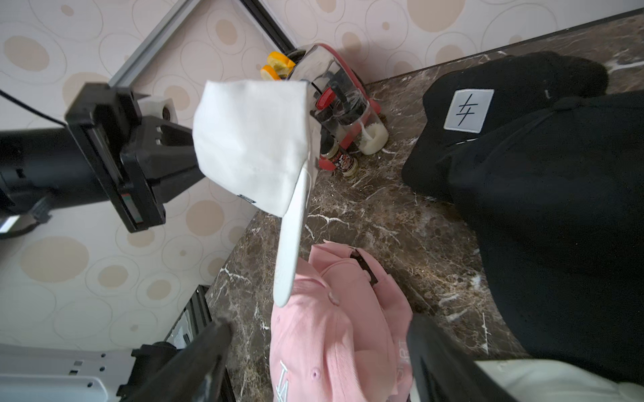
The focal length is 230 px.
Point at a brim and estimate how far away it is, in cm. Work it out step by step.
Position in the image: (573, 316)
Opposite edges: (543, 358), (571, 271)
Apparent size = sqrt((571 - 543)^2 + (358 - 271)^2) = 91 px
True size ≈ 7.0 cm
Depth = focal length * true size / apparent size = 230 * 7.0 / 91 = 17.7 cm
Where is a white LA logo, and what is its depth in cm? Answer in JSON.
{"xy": [282, 387], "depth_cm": 21.4}
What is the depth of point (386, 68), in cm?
59.2
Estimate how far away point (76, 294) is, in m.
0.544
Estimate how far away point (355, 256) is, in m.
0.338
